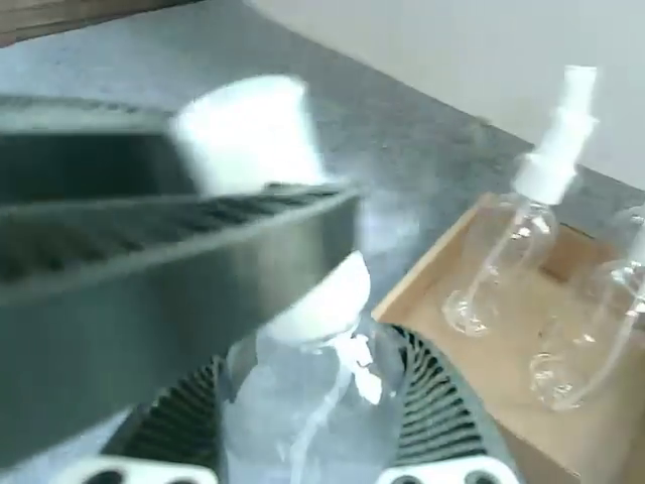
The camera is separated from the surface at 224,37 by 0.671 m.
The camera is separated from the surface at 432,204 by 0.416 m.
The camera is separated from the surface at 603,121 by 0.397 m.
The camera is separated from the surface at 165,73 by 0.572 m.
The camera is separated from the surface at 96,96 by 0.518 m.
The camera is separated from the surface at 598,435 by 0.264 m.
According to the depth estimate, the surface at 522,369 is 0.293 m from the camera.
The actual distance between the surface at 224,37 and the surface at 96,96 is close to 0.231 m.
